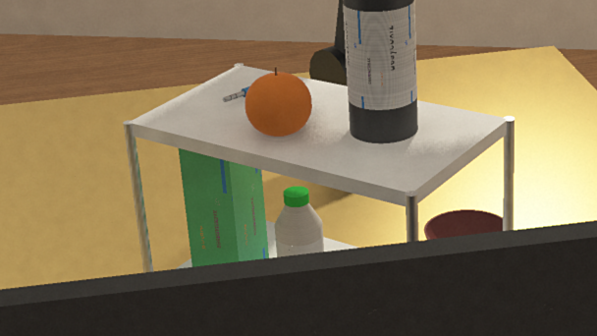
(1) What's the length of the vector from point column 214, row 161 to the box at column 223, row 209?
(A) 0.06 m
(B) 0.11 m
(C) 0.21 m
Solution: (A)
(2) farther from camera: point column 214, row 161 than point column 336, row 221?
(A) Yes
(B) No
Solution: (B)
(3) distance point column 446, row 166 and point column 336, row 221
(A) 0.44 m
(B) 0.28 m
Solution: (A)
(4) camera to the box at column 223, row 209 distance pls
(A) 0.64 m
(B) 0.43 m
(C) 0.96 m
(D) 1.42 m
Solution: (D)
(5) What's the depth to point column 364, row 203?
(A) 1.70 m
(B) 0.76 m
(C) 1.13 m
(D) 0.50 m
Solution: (A)
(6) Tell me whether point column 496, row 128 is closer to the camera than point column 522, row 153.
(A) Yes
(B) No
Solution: (A)
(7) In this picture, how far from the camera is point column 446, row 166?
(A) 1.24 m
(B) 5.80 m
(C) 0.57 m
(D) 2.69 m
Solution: (A)
